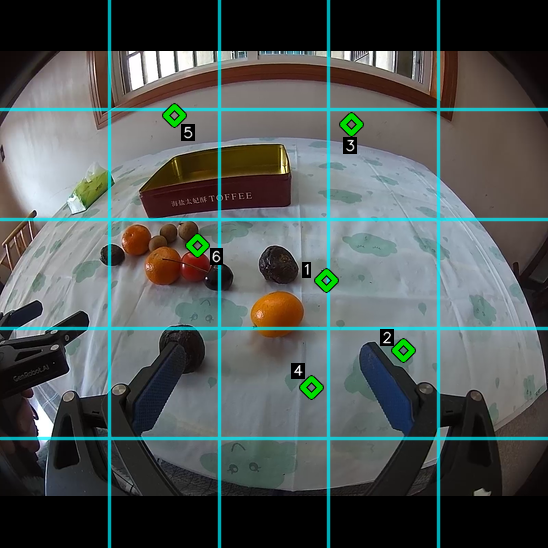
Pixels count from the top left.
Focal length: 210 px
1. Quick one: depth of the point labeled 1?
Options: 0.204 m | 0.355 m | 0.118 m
0.204 m
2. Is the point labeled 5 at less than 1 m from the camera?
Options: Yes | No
Yes
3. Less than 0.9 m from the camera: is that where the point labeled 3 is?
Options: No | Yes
Yes
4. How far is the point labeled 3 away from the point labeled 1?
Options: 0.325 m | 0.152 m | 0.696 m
0.696 m
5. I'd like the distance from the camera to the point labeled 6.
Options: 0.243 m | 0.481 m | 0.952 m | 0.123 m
0.243 m
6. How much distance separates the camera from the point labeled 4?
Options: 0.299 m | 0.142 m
0.142 m
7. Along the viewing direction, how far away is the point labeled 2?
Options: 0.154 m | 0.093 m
0.154 m
